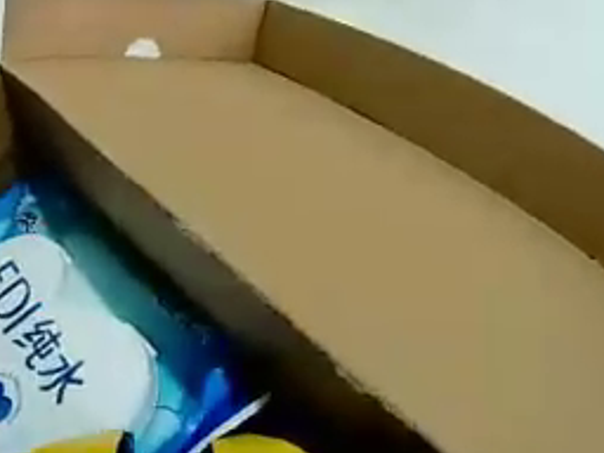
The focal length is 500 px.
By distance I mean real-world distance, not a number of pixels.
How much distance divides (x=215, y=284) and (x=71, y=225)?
0.320ft

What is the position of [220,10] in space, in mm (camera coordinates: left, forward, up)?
(40, 253, 118)

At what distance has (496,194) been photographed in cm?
20.7

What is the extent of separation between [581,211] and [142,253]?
17.1cm

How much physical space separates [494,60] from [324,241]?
26.4cm

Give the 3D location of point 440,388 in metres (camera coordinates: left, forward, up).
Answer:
(-0.026, 0.084, -0.028)

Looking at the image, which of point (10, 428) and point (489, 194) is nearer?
point (10, 428)

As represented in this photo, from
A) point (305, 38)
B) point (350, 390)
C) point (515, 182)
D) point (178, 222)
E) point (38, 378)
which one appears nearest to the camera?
point (350, 390)

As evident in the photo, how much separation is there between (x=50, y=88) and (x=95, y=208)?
47 millimetres

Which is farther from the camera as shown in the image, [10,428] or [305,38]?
[305,38]

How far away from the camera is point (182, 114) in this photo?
0.168m

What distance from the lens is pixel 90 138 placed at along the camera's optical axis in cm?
12.7

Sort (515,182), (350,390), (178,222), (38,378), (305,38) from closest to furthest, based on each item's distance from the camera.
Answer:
(350,390) < (178,222) < (38,378) < (515,182) < (305,38)

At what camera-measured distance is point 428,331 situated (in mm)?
98

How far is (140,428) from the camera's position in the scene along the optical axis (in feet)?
0.386

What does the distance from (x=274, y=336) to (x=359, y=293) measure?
20 millimetres

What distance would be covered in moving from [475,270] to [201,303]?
7.4 centimetres

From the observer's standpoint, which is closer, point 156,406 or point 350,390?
point 350,390

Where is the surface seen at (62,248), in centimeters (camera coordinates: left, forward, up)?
(8.7, 16.8, -0.9)

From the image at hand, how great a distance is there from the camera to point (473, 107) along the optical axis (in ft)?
0.685

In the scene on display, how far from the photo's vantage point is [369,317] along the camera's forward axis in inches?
3.78

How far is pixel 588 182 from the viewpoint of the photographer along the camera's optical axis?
0.180 metres

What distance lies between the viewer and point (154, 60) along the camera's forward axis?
0.229m
